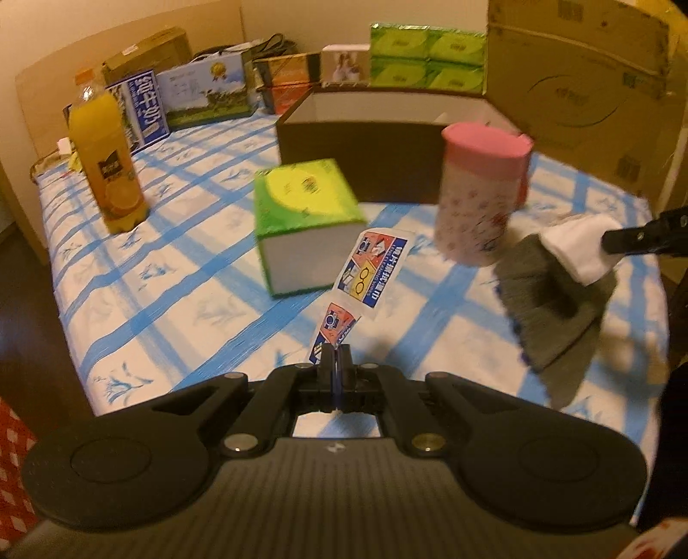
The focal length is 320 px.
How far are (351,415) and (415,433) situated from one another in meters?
0.18

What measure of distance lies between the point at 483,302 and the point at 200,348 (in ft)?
0.91

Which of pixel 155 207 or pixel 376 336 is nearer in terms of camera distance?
pixel 376 336

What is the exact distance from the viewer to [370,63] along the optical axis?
0.63m

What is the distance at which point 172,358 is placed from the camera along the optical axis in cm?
26.6

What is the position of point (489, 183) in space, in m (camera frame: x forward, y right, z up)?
(0.270, 0.144, 0.084)

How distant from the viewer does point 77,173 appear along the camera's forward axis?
0.72 m

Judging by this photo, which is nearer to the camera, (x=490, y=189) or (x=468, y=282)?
(x=490, y=189)

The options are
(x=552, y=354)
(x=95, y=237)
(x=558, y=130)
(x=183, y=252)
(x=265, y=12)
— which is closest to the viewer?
(x=552, y=354)

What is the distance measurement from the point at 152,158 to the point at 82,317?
52.2 centimetres

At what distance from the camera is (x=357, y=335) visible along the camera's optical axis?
279 millimetres

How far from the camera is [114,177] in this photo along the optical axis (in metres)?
0.39

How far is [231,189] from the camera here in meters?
0.50

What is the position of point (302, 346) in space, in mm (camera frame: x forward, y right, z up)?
(274, -29, -65)

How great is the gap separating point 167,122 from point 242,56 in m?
0.31

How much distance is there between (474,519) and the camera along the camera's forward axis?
0.117 feet

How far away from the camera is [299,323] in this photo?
0.29 metres
